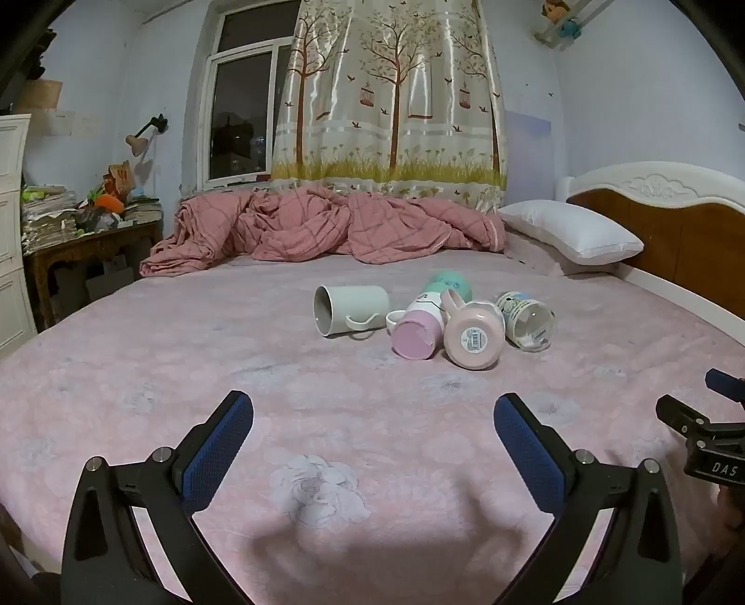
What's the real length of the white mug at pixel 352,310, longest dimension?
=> Estimated 13.2 cm.
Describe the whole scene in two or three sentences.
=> A bedroom is seen from the foot of a bed covered with a pale pink floral sheet, with the two jaws of a gripper in the foreground. Several mugs and other containers lie on their sides in the middle of the bed, with bunched-up bedding behind them. A window with a tree-patterned curtain is at the back, and a cluttered desk stands to the left.
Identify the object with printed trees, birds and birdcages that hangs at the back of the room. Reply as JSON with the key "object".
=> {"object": "curtain"}
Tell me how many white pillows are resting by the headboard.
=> One white pillow
